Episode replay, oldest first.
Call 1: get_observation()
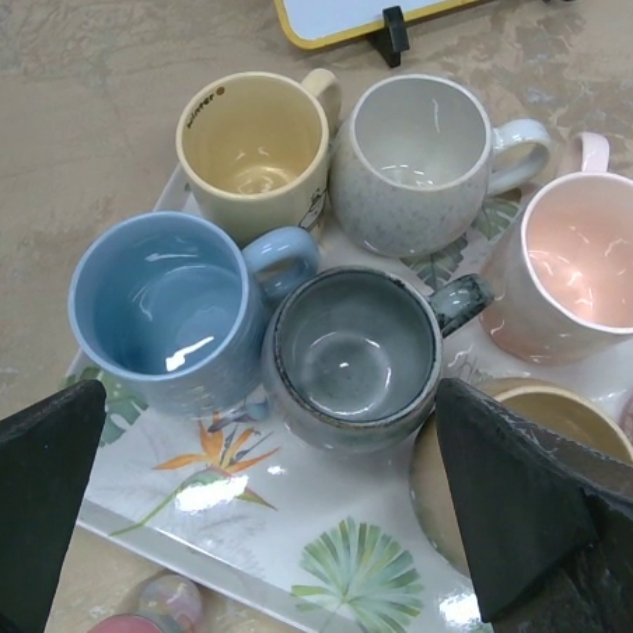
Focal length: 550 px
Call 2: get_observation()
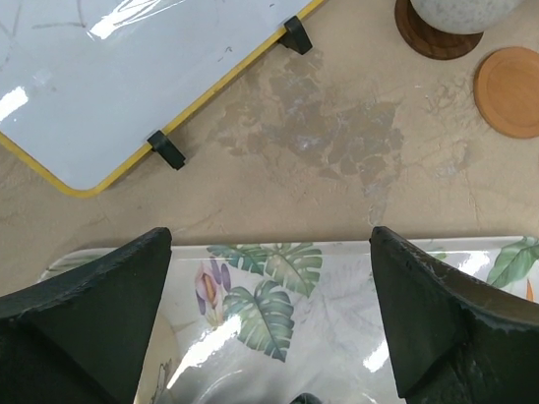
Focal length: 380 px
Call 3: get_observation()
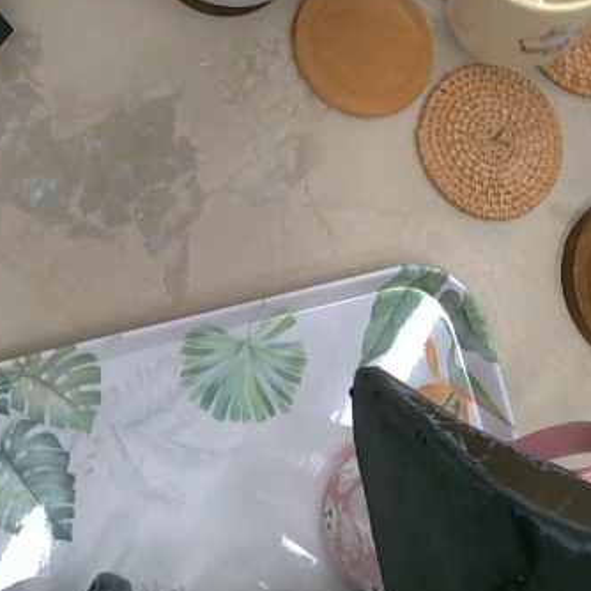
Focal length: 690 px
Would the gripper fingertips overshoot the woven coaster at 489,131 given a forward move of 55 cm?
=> Yes.
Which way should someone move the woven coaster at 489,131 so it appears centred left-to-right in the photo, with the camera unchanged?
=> Left.
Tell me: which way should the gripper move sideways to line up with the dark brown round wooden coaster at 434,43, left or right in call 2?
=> Right.
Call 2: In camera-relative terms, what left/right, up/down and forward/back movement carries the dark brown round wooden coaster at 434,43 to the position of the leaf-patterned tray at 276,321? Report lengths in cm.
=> Left by 14.7 cm / down by 24.5 cm / back by 4.8 cm.
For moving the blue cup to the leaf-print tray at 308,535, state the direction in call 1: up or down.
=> Down.
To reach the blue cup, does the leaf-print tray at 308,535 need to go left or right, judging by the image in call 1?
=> Left.
